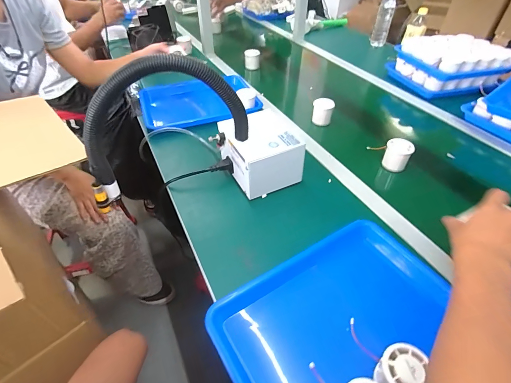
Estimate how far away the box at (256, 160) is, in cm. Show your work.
Edges: (251, 113), (273, 192)
Actual span ~ 18.0 cm
Apparent span = sqrt((273 - 251)**2 + (192 - 113)**2) = 82 px
Focal length ~ 290 px
Depth = focal length * actual span / apparent span = 290 * 18.0 / 82 = 63.7 cm
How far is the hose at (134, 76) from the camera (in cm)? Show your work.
Edges: (84, 145), (238, 95)
Actual span ~ 28.5 cm
Apparent span = sqrt((238 - 84)**2 + (145 - 95)**2) = 162 px
Depth = focal length * actual span / apparent span = 290 * 28.5 / 162 = 51.0 cm
